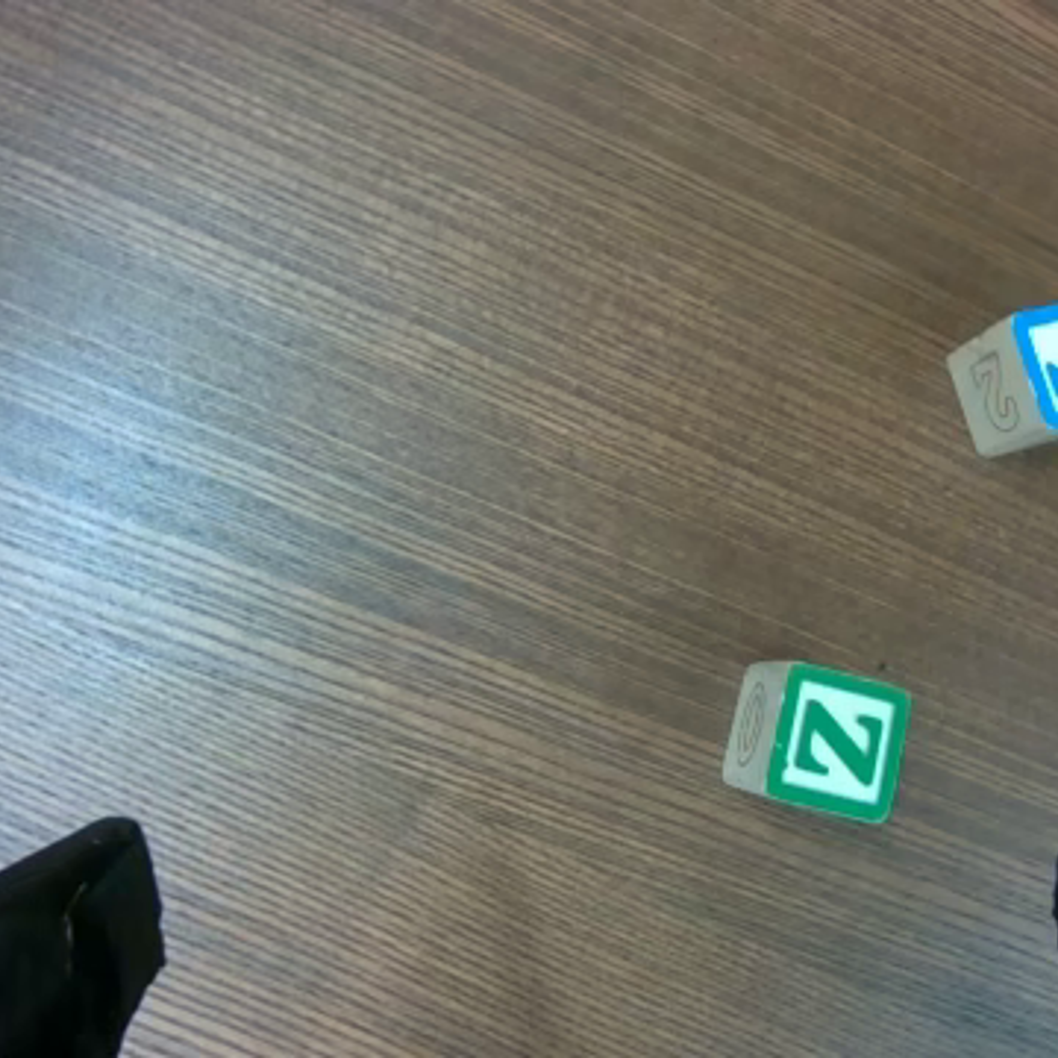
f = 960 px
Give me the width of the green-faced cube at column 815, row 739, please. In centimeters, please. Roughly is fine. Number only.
4
